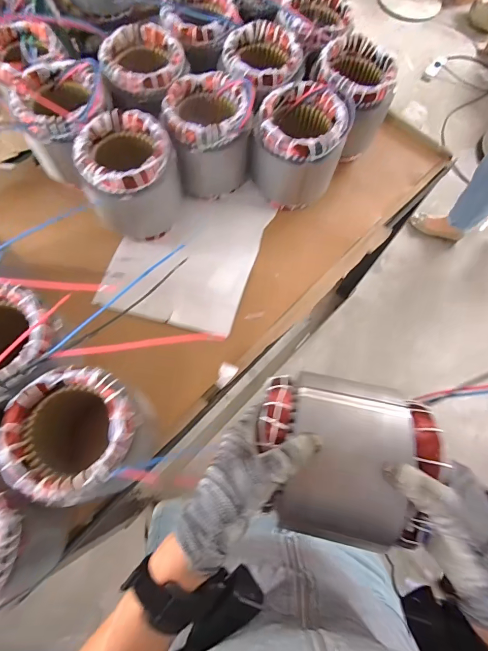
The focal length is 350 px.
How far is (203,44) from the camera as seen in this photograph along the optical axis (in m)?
0.644

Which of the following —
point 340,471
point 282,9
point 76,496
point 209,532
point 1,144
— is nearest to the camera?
point 209,532

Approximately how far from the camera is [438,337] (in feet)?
4.628

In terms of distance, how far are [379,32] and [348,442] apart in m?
2.503

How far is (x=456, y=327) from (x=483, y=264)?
1.691ft

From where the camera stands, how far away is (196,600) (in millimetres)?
278

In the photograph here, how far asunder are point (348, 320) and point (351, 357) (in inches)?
5.71

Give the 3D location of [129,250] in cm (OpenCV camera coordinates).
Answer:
(-20.8, -13.6, 63.7)

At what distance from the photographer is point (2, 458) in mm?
379

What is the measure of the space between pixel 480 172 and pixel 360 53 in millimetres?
931

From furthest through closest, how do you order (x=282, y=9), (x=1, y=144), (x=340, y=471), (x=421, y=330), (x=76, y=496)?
(x=421, y=330), (x=1, y=144), (x=282, y=9), (x=76, y=496), (x=340, y=471)

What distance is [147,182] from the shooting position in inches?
21.01

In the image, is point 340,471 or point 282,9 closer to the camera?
point 340,471

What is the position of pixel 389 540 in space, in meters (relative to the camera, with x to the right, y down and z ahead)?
(0.125, 0.185, 0.305)

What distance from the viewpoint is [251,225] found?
0.680m

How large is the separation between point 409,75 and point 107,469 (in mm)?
2332

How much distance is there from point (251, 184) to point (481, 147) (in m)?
1.647

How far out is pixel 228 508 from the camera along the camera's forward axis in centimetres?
26.3

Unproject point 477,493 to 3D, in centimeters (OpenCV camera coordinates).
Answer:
(19.1, 13.8, 29.2)

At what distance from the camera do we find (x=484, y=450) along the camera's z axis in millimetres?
1366

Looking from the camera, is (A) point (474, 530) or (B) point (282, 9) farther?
(B) point (282, 9)

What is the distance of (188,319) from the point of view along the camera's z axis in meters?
0.607

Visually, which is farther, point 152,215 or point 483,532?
point 152,215
